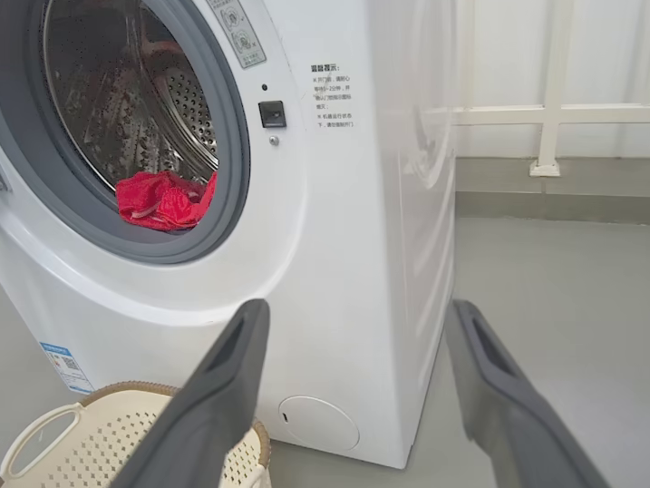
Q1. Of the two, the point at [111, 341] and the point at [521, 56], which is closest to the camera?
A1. point at [111, 341]

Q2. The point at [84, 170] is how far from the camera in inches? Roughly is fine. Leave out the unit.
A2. 25

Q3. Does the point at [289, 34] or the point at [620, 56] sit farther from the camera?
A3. point at [620, 56]

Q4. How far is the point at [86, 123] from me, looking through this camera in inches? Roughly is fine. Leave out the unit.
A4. 27

